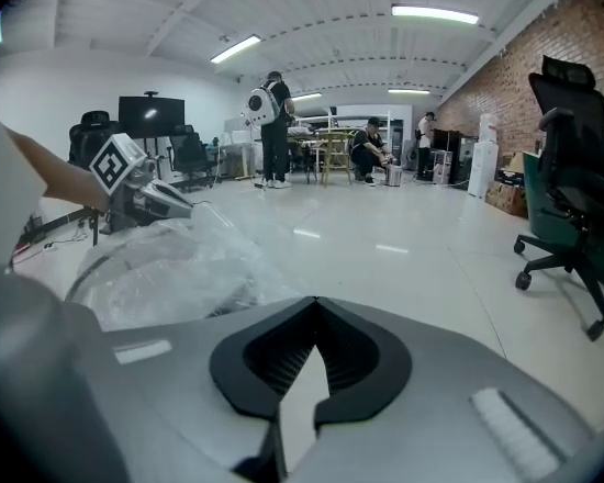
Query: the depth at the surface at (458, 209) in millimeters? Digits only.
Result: 1137
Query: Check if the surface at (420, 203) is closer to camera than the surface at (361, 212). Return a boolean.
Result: false
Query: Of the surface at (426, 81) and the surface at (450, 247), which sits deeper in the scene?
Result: surface at (426, 81)
